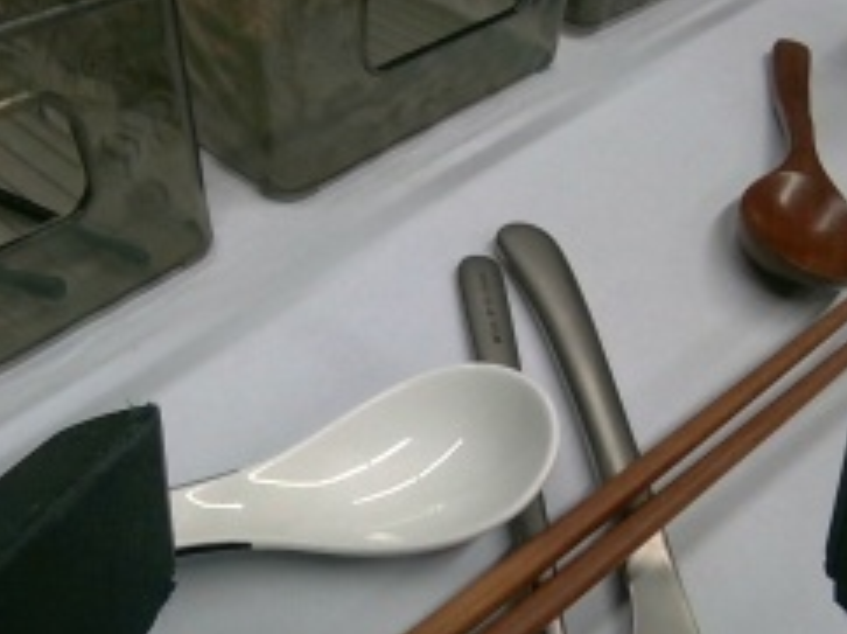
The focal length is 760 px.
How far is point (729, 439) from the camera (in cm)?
17.4
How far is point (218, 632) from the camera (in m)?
0.149
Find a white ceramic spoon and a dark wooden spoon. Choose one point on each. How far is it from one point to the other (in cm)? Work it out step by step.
White ceramic spoon: at (425, 467), depth ≈ 16.2 cm
Dark wooden spoon: at (803, 229), depth ≈ 22.6 cm
Difference across the image ≈ 12.9 cm
Depth difference = 22.6 - 16.2 = 6.4 cm
Distance = sqrt(difference across the image^2 + depth difference^2) = sqrt(12.9^2 + 6.4^2) = 14.4 cm
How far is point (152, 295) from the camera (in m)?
0.208
